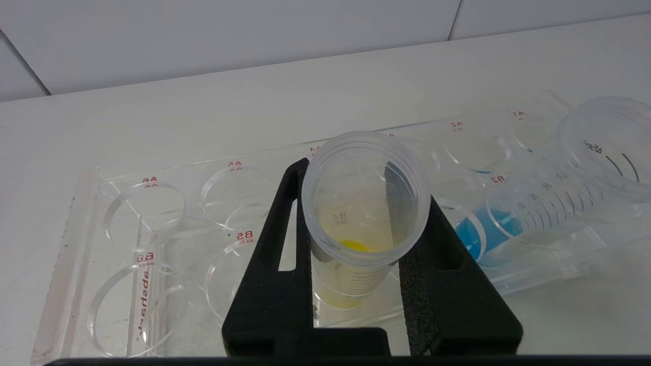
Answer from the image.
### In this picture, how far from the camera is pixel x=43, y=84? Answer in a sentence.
Its depth is about 11.2 inches.

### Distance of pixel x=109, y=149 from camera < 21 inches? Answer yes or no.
Yes.

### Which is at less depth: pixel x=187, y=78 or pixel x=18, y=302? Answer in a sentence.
It looks like pixel x=18, y=302 is nearer.

